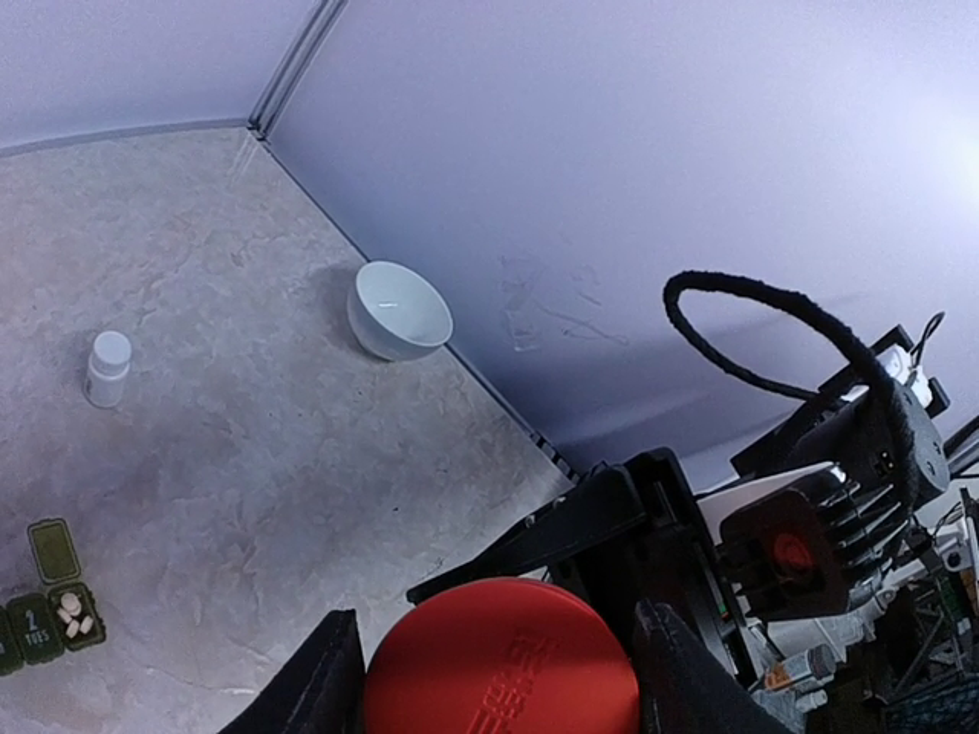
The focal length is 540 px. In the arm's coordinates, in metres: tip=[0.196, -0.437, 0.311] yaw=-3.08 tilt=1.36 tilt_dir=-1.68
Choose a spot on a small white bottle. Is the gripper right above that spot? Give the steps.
Small white bottle: pixel (110, 358)
Spot straight below the gripper: (498, 635)
Error right in the picture: about -0.148 m
Error up in the picture: about 0.203 m
Picture right, in the arm's axes = (cos(yaw), sin(yaw)) = (cos(-3.08), sin(-3.08)) = (-0.998, -0.062)
Picture up, in the arm's axes = (-sin(yaw), cos(yaw)) = (0.062, -0.998)
Move = error right * picture right + error up * picture up = -0.148 * (-0.998, -0.062) + 0.203 * (0.062, -0.998) = (0.160, -0.193) m
Goal = tip + move = (0.196, -0.437) + (0.160, -0.193) = (0.356, -0.630) m
Distance to move = sqrt(0.160^2 + (-0.193)^2) = 0.251 m
Lined up (within 0.02 m)? 0.251 >= 0.02, so no
